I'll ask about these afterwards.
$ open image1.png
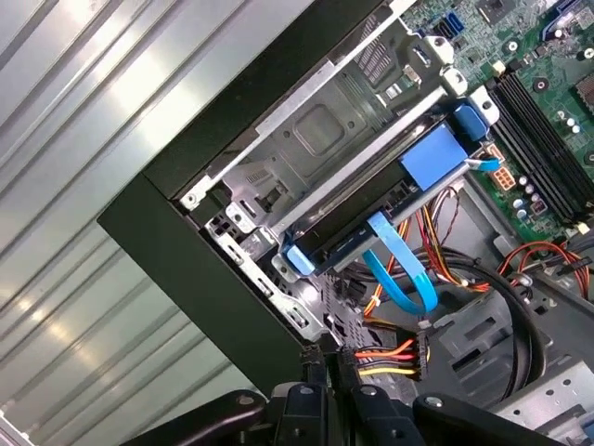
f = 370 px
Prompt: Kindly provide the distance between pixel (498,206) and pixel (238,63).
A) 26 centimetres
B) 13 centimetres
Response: A) 26 centimetres

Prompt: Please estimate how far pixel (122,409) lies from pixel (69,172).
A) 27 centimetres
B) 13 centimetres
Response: A) 27 centimetres

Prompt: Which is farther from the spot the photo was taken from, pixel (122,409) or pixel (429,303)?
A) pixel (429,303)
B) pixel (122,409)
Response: B) pixel (122,409)

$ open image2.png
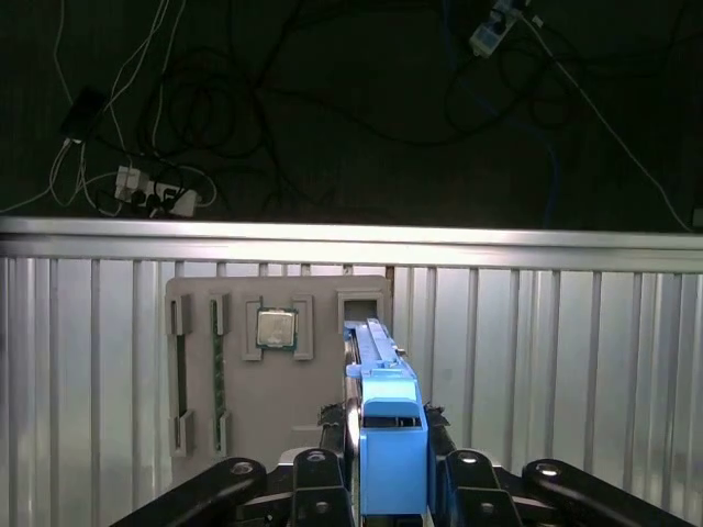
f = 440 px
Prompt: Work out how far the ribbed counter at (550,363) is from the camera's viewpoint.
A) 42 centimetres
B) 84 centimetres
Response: A) 42 centimetres

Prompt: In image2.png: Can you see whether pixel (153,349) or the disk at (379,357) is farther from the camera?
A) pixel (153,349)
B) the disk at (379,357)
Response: A) pixel (153,349)

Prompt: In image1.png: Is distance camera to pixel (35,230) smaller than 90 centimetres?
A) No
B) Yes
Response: B) Yes

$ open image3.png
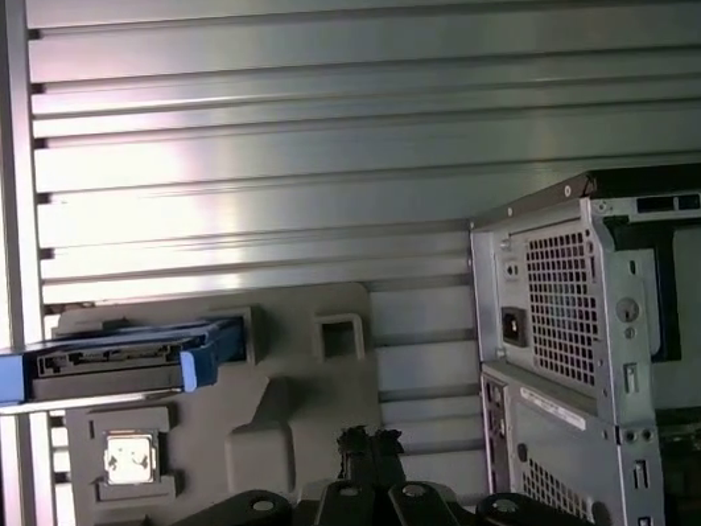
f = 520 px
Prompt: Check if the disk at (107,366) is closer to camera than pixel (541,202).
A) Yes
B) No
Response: A) Yes

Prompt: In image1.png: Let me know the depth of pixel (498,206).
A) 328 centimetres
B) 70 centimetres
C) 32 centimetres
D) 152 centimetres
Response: C) 32 centimetres

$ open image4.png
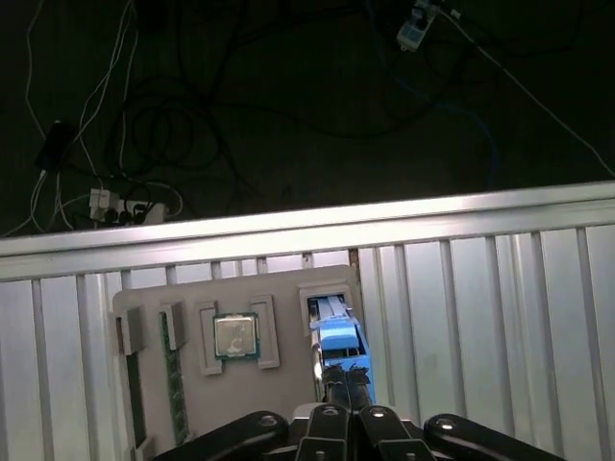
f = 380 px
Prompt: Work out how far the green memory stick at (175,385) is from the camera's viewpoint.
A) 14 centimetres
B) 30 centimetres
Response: B) 30 centimetres

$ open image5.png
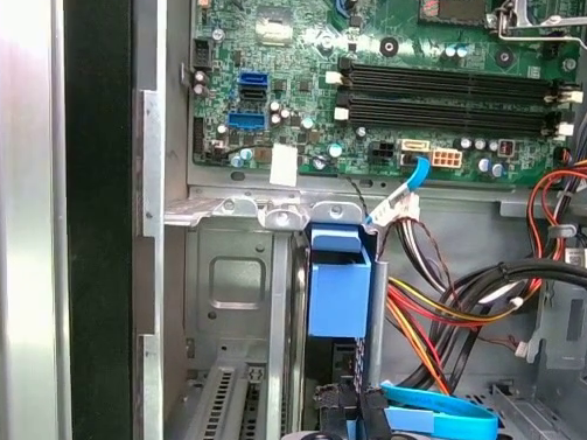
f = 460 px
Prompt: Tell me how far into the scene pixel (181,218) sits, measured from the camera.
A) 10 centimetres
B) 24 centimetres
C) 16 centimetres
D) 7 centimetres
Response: C) 16 centimetres

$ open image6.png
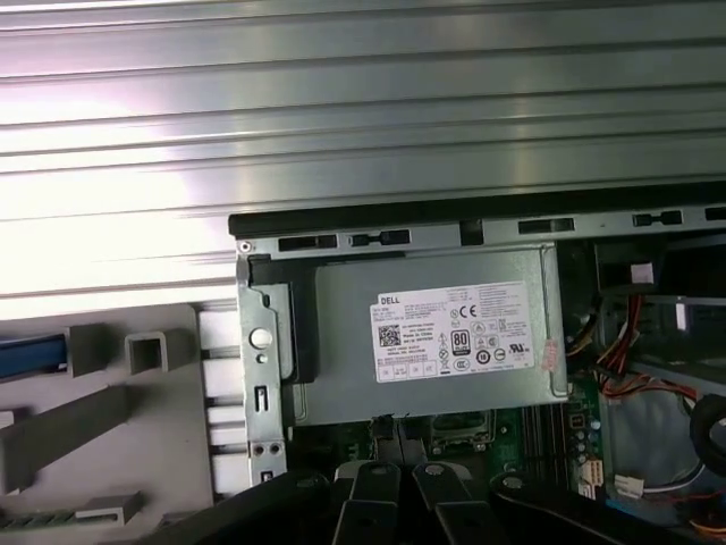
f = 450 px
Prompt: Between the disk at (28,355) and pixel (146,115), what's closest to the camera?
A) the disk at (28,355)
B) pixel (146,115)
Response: A) the disk at (28,355)

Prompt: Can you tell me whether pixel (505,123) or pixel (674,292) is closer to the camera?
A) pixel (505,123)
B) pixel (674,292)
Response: B) pixel (674,292)

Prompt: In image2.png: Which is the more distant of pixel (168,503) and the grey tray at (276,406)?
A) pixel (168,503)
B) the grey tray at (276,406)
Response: B) the grey tray at (276,406)

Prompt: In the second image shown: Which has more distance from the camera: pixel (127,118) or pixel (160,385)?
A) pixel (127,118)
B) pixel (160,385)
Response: A) pixel (127,118)

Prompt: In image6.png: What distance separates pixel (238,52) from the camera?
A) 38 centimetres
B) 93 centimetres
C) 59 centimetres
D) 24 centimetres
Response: A) 38 centimetres

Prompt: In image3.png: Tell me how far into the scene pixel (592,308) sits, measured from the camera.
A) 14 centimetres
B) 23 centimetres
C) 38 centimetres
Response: B) 23 centimetres

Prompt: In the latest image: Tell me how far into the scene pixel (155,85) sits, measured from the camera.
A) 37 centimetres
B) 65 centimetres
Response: A) 37 centimetres

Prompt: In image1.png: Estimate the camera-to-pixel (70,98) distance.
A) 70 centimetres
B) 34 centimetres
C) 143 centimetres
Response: B) 34 centimetres

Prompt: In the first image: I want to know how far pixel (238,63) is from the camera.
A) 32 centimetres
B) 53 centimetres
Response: A) 32 centimetres

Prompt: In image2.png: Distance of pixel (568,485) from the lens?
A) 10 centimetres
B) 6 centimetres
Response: A) 10 centimetres

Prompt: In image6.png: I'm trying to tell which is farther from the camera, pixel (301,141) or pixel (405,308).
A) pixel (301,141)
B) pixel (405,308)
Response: A) pixel (301,141)

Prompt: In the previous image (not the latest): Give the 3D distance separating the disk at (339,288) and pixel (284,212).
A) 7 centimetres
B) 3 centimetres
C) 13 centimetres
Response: B) 3 centimetres

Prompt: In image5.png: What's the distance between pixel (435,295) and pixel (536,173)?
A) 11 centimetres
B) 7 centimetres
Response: A) 11 centimetres

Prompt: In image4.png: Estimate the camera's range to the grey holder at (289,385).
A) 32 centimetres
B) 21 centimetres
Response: A) 32 centimetres

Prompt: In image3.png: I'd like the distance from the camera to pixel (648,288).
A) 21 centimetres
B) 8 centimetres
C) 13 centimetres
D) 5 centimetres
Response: A) 21 centimetres

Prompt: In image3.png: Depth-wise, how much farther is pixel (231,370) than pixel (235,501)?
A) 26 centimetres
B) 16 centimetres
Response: A) 26 centimetres

